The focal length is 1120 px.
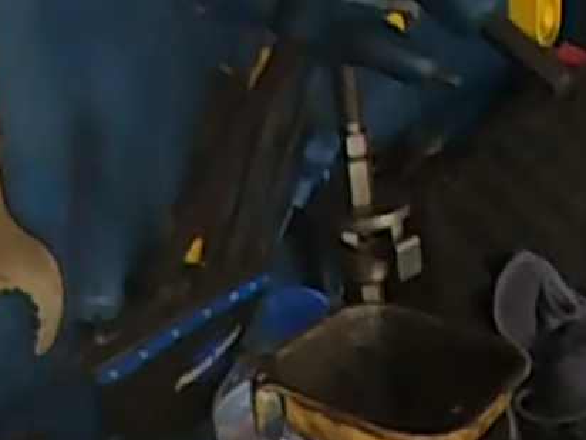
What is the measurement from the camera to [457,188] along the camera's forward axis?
765mm

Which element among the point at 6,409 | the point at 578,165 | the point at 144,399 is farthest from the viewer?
the point at 578,165

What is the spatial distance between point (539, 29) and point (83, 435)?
21.07 inches

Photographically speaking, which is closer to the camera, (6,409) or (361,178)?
(6,409)

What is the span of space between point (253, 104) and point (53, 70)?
10.0 cm

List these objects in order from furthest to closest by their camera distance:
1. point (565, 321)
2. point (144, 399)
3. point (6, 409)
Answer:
point (565, 321)
point (144, 399)
point (6, 409)

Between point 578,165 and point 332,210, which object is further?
point 578,165

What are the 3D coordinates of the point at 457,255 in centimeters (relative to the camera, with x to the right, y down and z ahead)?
(11.6, 2.5, 80.1)

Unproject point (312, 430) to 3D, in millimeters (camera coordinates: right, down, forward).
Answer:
(8, 85, 456)

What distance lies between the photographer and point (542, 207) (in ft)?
2.92

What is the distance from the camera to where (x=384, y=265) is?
0.70m

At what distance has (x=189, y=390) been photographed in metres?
0.60

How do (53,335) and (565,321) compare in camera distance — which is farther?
(565,321)

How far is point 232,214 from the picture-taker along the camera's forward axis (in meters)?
0.58

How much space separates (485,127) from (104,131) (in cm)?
32.9

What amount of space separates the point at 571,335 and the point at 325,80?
34.6 centimetres

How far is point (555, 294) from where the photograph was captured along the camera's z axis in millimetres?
830

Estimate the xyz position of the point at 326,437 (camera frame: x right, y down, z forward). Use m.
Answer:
(0.013, 0.087, 0.454)

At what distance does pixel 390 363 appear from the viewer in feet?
1.64

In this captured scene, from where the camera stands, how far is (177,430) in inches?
24.93

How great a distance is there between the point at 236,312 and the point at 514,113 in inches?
11.26

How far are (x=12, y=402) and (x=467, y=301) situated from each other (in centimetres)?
35.0

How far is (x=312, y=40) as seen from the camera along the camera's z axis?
51.7 cm
